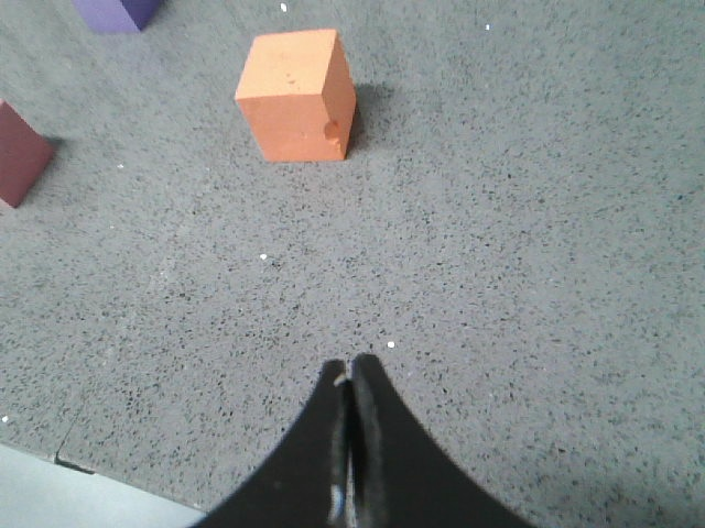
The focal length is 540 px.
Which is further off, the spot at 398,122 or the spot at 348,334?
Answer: The farther one is the spot at 398,122.
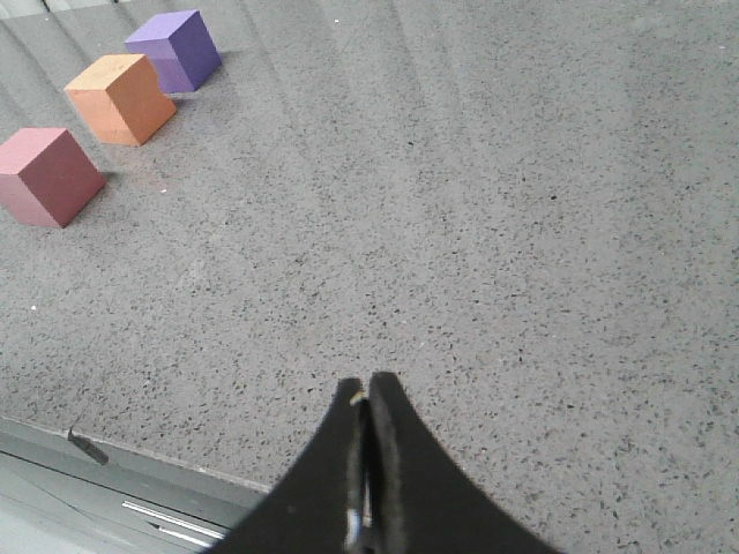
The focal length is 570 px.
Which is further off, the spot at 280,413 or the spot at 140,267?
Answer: The farther one is the spot at 140,267.
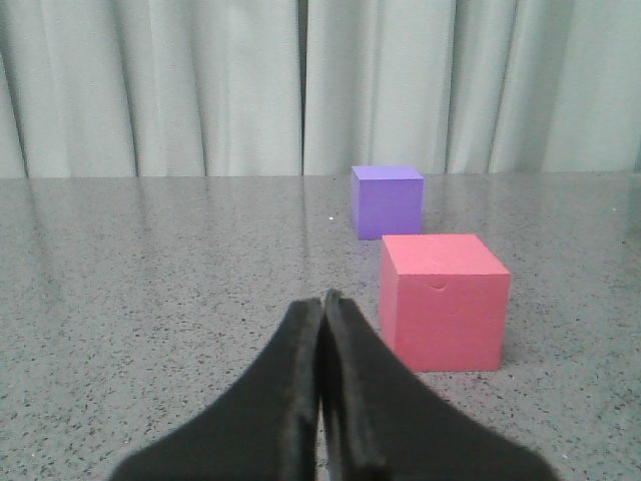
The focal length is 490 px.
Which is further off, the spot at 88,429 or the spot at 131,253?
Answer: The farther one is the spot at 131,253.
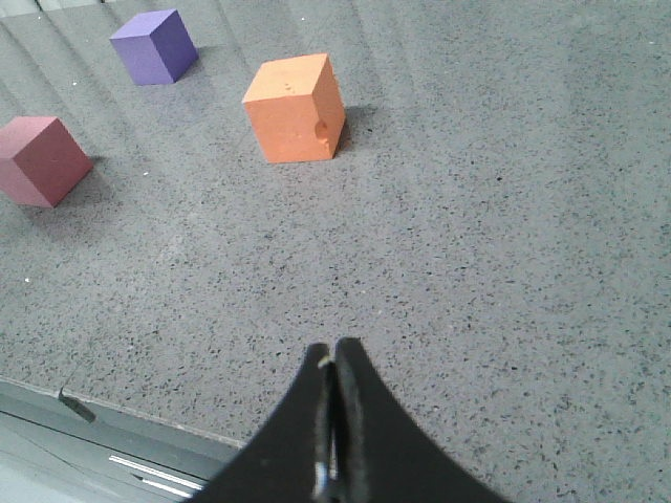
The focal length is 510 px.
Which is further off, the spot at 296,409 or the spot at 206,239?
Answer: The farther one is the spot at 206,239.
